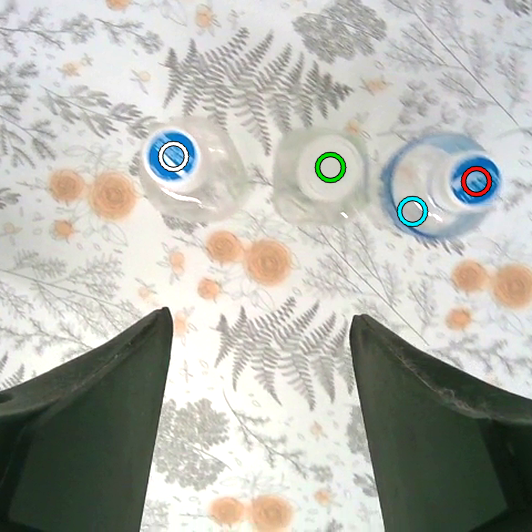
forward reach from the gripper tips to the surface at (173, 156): 0.097m.
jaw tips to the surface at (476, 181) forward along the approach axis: 0.090m.
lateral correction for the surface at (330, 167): Right: 0.033m.
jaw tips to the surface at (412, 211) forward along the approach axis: 0.109m.
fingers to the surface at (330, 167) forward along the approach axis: 0.095m.
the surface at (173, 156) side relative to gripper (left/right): Left.
